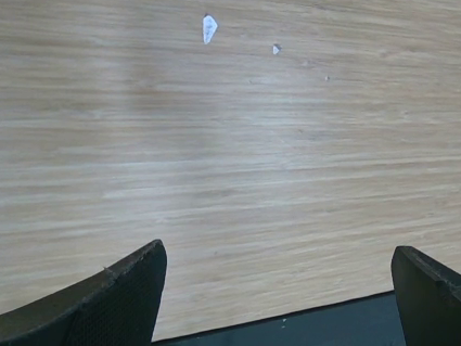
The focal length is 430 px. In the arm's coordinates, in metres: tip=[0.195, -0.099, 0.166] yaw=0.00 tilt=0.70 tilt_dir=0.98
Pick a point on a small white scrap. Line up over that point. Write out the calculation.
Small white scrap: pixel (209, 25)
Going straight down, the gripper lands at: (183, 157)
Offset right in the image ≈ 0.022 m
Offset up in the image ≈ 0.083 m
Image right, in the arm's axes = (cos(yaw), sin(yaw)) = (cos(0.00), sin(0.00)) = (1.000, 0.000)
Image up, in the arm's axes = (-sin(yaw), cos(yaw)) = (0.000, 1.000)
Move = offset right · image right + offset up · image up = 0.022 · (1.000, 0.000) + 0.083 · (0.000, 1.000) = (0.022, 0.083) m
Target = tip + move = (0.195, -0.099) + (0.022, 0.083) = (0.217, -0.016) m
Length of the move = √(0.022² + 0.083²) = 0.086 m
Lined up to begin with (within 0.02 m)? 0.086 ≥ 0.02, so no
